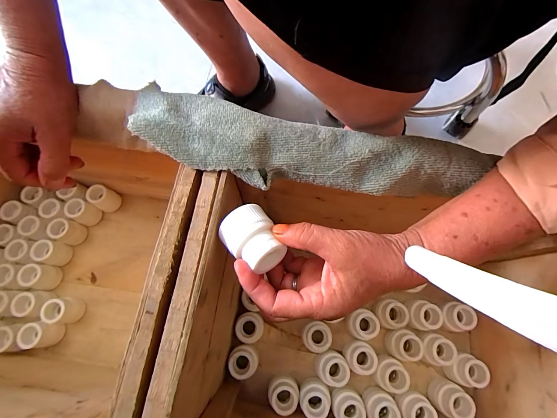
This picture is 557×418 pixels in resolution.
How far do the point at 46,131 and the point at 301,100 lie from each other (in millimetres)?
469

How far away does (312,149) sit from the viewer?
9.09 inches

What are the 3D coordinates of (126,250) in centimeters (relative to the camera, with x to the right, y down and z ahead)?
(-26.8, 7.3, 48.6)

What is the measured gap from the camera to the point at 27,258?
1.475 feet

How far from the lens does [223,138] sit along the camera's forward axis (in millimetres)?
232

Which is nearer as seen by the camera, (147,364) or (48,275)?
(147,364)

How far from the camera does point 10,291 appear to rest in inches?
17.39

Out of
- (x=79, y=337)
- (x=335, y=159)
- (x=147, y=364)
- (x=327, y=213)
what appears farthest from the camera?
(x=79, y=337)

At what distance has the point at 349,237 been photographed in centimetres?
19.7

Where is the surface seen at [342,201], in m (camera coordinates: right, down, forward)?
(0.081, -0.010, 0.350)

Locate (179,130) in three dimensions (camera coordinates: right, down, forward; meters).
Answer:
(-0.083, -0.066, 0.233)

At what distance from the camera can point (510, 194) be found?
0.188 meters

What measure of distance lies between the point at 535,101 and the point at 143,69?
2.874 feet

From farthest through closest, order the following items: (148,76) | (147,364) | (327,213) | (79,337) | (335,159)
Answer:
(148,76)
(79,337)
(327,213)
(335,159)
(147,364)

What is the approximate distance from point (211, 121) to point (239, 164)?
4.6 centimetres

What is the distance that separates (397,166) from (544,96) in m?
0.627

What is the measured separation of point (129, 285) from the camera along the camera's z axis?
0.470 m

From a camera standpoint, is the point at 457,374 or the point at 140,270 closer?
the point at 457,374

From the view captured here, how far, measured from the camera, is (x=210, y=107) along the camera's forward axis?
0.244 metres

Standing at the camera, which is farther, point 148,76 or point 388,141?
point 148,76

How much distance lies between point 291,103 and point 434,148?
0.418 meters

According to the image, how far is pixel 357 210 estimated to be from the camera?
371 mm

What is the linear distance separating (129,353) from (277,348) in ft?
0.933
